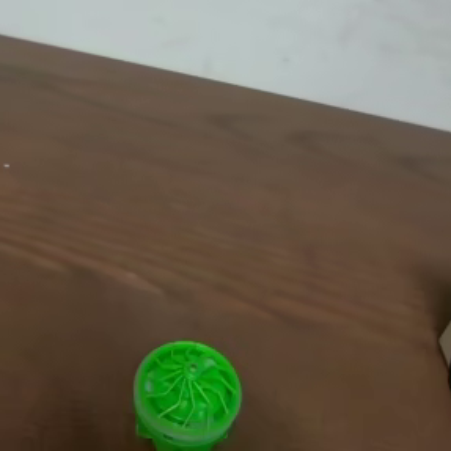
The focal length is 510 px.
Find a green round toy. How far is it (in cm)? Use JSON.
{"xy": [186, 377], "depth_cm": 24.5}
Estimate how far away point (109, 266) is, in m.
0.333
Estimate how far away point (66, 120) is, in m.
0.477
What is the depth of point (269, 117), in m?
0.555
